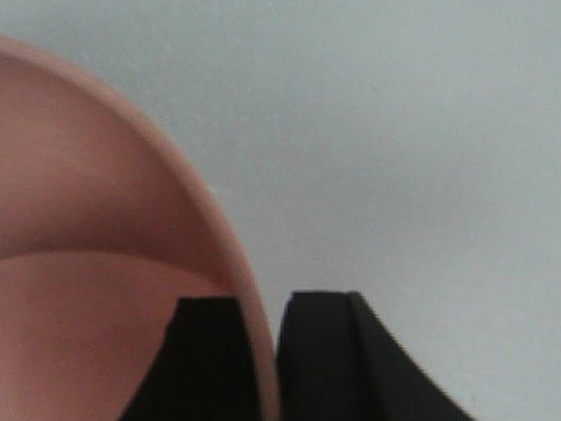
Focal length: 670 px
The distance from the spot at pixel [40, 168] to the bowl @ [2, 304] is four centimetres.
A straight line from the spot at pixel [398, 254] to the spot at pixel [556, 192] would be six centimetres long.
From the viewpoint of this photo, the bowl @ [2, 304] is sixteen centimetres away.
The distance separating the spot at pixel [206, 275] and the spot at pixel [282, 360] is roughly seven centimetres.
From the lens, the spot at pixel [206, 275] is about sixteen centimetres away.
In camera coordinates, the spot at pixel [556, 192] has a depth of twenty-three centimetres.
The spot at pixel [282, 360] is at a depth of ten centimetres.
